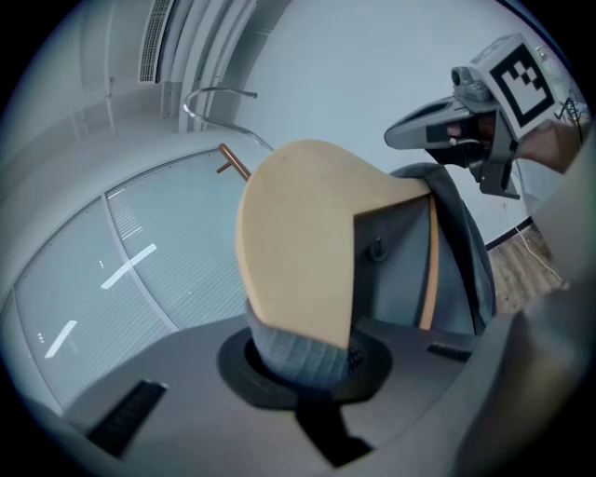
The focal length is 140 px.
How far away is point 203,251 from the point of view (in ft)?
2.019

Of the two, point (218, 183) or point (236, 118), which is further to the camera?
point (236, 118)

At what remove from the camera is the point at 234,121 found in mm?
1093

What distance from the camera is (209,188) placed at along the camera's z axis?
801 millimetres

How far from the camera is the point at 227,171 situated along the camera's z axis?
952mm

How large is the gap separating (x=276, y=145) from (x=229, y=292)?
44.91 inches

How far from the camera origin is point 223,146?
421mm

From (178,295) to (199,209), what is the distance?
18.88 inches

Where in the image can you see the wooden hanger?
(306, 243)

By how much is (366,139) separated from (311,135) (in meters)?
0.386

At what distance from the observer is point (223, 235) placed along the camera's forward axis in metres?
0.722

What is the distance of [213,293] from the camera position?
55.3cm

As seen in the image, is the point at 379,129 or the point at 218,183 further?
the point at 218,183

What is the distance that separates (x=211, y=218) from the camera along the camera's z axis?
0.722m

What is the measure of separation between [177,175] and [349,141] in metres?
1.129

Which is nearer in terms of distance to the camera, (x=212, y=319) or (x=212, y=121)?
(x=212, y=319)

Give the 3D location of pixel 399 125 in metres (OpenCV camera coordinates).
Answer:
(0.119, -0.133, 0.118)

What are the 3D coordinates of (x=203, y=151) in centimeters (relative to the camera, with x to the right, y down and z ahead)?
(-76.4, -68.7, 88.9)
